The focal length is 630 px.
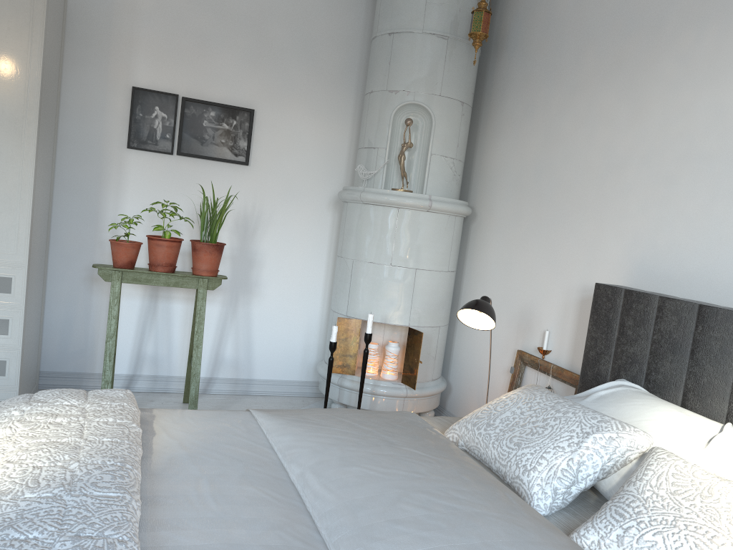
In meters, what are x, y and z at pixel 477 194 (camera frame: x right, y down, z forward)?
(0.66, -0.55, 3.76)

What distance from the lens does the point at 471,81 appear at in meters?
3.51

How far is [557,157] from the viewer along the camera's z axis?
120 inches

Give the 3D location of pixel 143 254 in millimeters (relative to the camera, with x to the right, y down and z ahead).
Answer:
(-1301, -187, 3704)

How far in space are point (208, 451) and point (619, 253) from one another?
6.01 feet

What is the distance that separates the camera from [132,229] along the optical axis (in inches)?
144

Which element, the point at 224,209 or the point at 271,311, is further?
the point at 271,311

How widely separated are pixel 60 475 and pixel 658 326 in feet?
6.06

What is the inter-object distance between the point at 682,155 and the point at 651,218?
26 centimetres

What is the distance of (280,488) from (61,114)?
9.39ft

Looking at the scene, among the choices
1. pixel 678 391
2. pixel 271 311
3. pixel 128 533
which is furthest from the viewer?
pixel 271 311

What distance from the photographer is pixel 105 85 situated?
352 cm

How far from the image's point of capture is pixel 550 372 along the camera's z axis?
2899mm

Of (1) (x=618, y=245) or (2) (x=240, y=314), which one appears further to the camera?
(2) (x=240, y=314)

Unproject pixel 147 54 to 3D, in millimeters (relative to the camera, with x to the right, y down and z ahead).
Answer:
(-1227, -1304, 3561)

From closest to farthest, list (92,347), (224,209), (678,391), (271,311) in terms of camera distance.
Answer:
1. (678,391)
2. (224,209)
3. (92,347)
4. (271,311)

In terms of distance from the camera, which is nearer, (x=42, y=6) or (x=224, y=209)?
(x=42, y=6)

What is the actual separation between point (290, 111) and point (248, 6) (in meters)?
0.63

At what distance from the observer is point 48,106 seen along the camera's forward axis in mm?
3040

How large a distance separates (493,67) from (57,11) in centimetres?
232

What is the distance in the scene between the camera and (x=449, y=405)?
387cm

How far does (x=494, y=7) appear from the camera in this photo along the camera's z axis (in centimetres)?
376

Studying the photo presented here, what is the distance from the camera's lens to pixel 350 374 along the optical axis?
3508 millimetres
